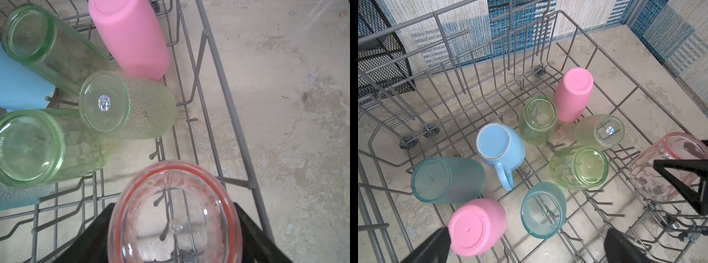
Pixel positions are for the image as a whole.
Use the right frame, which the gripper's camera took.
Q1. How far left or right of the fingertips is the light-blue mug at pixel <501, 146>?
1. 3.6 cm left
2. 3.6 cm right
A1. 1.

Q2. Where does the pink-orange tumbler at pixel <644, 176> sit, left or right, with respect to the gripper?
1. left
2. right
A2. 2.

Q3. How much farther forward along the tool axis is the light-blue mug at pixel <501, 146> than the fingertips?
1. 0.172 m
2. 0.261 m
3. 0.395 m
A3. 1.

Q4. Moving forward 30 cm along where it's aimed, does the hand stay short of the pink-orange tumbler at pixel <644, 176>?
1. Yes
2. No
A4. 2.

